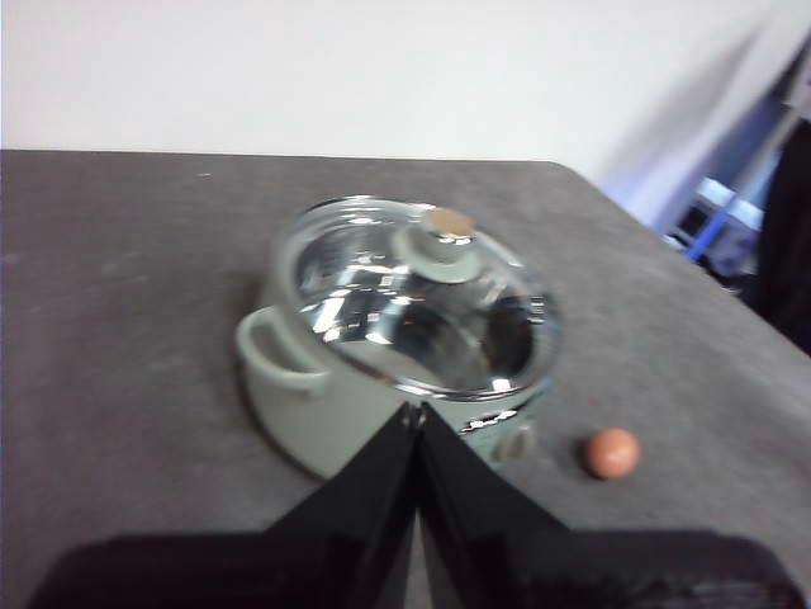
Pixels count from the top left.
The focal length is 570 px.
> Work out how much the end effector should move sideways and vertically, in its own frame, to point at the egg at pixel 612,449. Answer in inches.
Move the gripper 7.1 in right and 9.3 in down.
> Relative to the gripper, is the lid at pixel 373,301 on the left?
yes
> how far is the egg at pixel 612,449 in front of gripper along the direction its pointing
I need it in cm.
Close to 33.1 cm.
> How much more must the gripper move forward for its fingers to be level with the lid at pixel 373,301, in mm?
Looks like 405 mm.
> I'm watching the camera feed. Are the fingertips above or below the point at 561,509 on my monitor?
In the shot, the fingertips are above the point at 561,509.
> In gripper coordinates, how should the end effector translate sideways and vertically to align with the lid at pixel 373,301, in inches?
Shift 1.6 in left and 4.7 in down.
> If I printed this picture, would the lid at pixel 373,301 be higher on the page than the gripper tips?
Yes.
